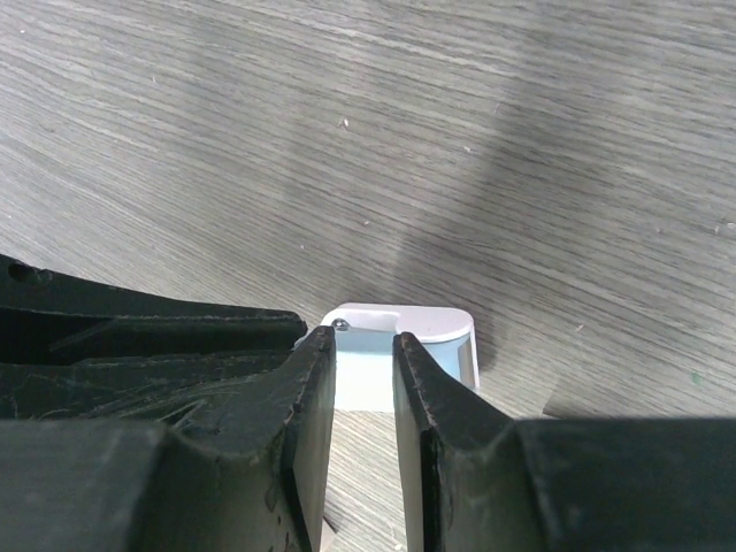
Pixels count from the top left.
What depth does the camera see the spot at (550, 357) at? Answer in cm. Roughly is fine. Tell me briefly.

Estimated at 16 centimeters.

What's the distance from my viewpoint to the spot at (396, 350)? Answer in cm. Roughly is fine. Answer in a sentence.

It's about 13 centimeters away.

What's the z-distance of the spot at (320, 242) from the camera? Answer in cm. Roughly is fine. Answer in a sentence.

It's about 19 centimeters away.

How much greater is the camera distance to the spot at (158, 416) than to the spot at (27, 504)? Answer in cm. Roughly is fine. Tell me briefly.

Around 9 centimeters, I think.

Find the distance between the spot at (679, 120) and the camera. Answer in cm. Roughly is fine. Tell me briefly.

12 centimeters or so.

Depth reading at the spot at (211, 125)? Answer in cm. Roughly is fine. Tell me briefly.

Close to 20 centimeters.

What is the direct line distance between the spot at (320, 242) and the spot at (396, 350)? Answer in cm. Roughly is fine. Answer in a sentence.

My estimate is 8 centimeters.

